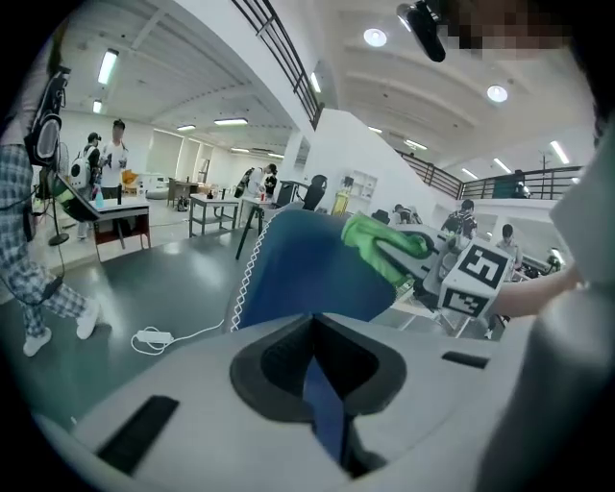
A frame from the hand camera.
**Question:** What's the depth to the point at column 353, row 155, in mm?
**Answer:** 3473 mm

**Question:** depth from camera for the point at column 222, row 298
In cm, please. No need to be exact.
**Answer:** 96 cm

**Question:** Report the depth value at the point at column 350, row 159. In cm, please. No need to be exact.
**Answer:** 351 cm

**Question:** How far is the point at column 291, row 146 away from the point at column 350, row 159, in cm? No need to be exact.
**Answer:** 158 cm

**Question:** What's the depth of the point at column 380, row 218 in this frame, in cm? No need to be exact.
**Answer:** 361 cm

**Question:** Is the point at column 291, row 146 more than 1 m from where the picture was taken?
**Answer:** yes

